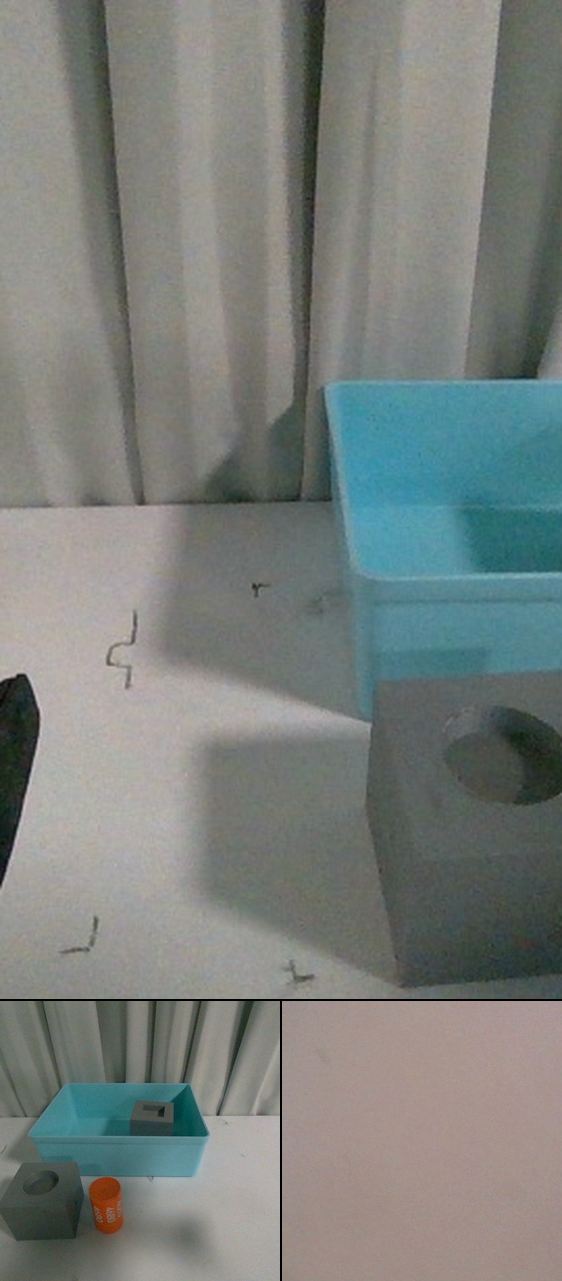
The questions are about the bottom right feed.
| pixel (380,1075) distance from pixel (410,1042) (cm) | 3.9 |
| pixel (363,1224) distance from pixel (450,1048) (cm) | 16.3 |
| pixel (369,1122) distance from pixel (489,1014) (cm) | 13.4 |
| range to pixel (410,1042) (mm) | 384 |
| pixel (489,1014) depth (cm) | 37.9 |
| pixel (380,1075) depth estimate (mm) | 375 |
